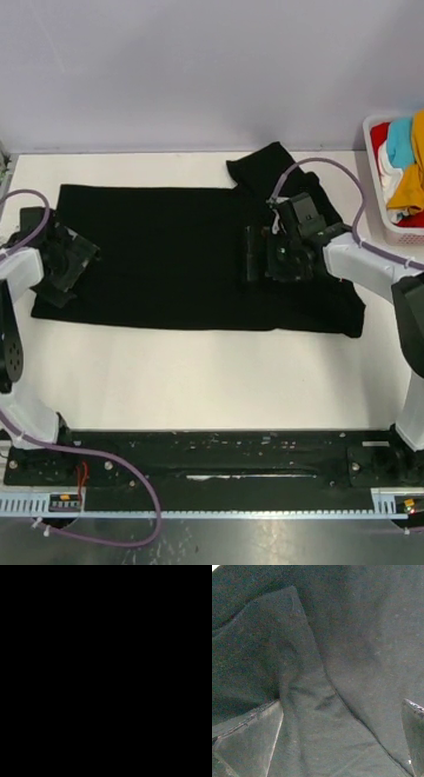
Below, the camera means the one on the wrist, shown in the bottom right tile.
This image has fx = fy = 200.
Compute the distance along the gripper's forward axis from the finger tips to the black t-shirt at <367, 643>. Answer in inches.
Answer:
Approximately 1.6 inches.
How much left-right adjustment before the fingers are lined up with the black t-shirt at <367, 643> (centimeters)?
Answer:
Right 2.2 centimeters.
